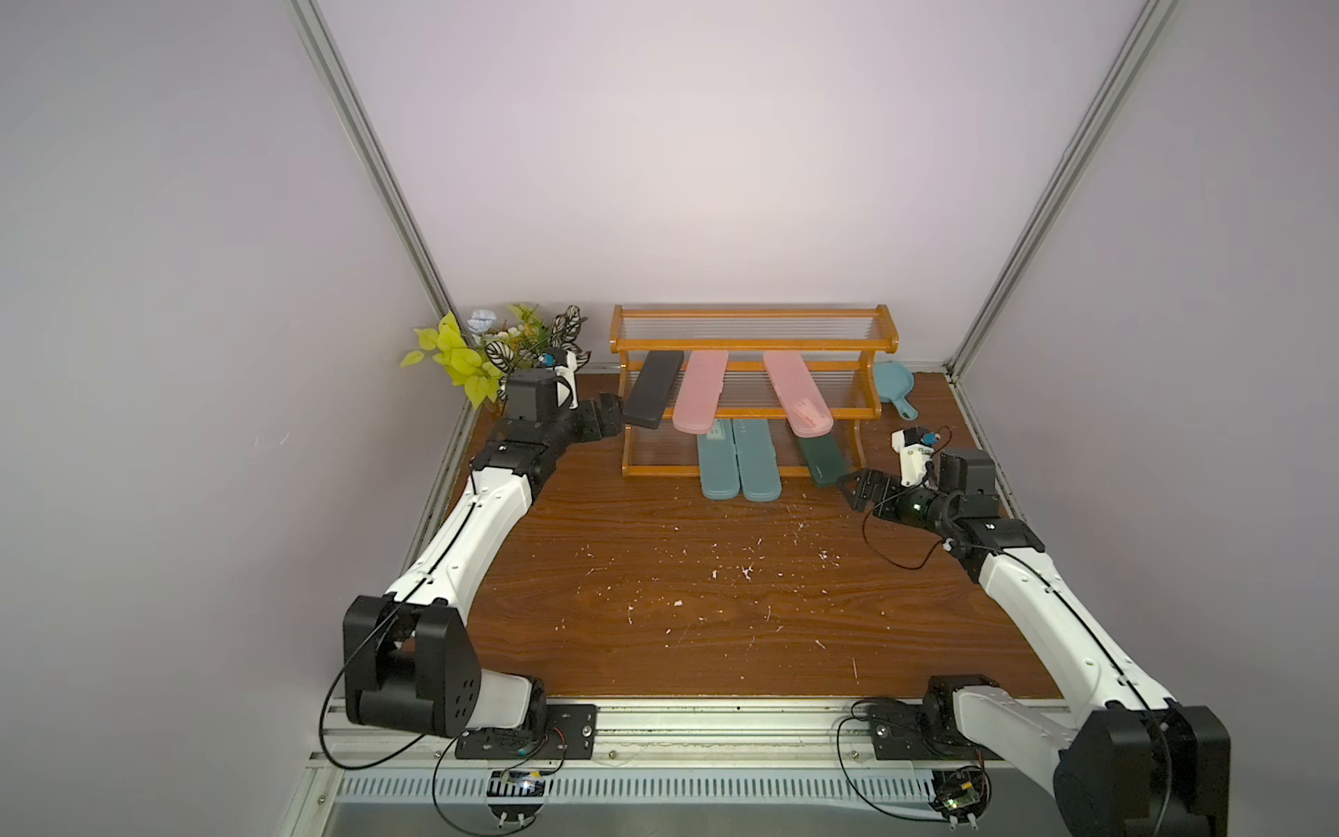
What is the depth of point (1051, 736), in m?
0.502
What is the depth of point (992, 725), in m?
0.575
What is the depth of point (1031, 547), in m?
0.559
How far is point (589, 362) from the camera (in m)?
0.953
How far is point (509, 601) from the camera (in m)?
0.883
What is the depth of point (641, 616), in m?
0.859
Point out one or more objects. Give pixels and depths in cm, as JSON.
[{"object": "orange wooden shelf rack", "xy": [793, 389], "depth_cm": 96.0}]
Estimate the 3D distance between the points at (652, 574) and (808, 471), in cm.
36.6
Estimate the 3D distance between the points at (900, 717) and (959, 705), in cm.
15.7
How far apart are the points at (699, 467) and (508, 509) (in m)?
0.512
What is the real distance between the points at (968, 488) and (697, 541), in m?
0.486
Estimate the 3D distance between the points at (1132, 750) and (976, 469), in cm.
30.1
